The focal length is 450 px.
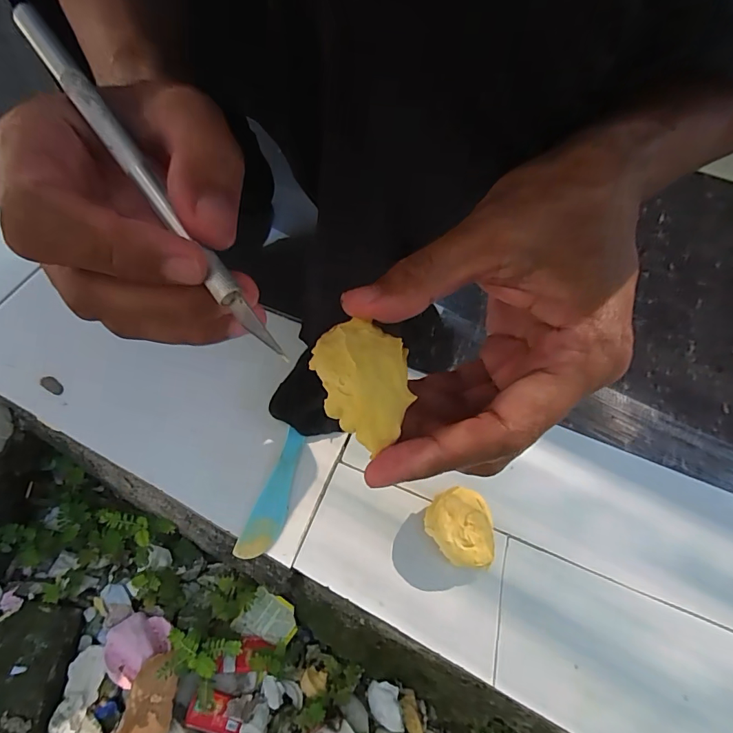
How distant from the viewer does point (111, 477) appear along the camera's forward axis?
40.4 centimetres

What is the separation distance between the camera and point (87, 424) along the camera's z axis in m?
0.393

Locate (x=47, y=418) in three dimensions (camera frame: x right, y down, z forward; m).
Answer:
(-0.299, 0.049, 0.387)

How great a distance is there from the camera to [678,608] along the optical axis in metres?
0.402

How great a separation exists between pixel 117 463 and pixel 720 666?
1.731ft

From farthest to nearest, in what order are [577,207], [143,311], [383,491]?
[383,491] → [577,207] → [143,311]

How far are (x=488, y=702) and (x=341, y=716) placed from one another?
0.139m

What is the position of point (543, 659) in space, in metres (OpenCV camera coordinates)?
(0.136, 0.231, 0.358)

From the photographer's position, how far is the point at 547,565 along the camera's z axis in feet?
1.330

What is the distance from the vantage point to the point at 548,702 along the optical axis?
0.340 m

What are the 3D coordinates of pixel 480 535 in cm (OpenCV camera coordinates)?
(9.0, 14.0, 37.5)

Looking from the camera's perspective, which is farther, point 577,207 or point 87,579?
point 87,579

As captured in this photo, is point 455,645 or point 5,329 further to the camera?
point 5,329

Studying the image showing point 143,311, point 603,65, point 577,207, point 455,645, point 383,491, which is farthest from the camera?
point 383,491

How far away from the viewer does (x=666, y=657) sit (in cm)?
37.7

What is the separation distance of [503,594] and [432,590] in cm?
6.2

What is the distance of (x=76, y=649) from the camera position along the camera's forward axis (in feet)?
1.311

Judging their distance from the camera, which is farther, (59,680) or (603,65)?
(59,680)

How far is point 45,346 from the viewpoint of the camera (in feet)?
1.407

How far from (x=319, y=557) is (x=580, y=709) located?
0.728ft

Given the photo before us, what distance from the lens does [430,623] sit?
35.3cm

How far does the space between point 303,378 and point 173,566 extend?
25.2 cm

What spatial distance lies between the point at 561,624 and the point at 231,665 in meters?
0.308
